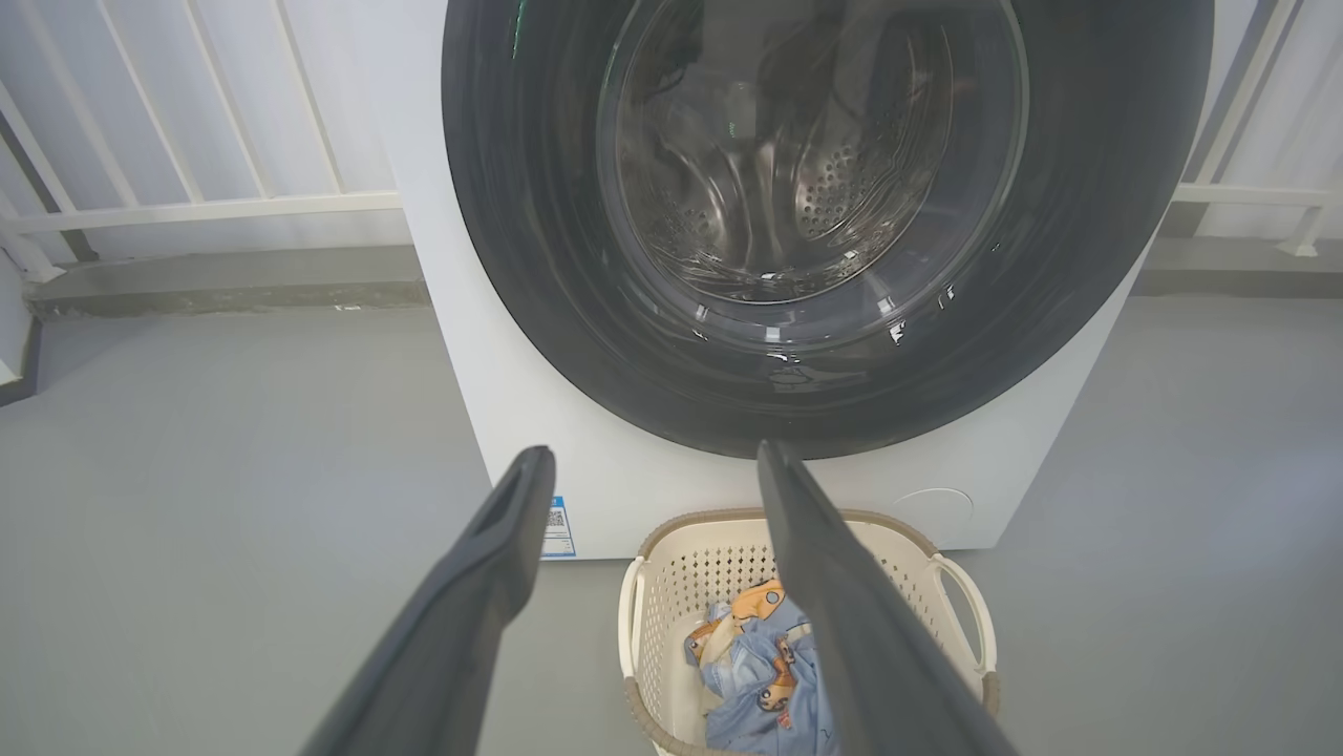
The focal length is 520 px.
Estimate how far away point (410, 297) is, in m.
1.114
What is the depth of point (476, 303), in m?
0.419
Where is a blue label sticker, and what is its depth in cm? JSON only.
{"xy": [567, 552], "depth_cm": 59.5}
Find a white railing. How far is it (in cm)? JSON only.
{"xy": [1223, 195], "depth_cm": 124.5}
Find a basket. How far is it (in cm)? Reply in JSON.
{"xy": [706, 558], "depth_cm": 53.1}
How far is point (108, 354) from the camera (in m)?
1.008
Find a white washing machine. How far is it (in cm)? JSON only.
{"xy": [785, 211], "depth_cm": 42.9}
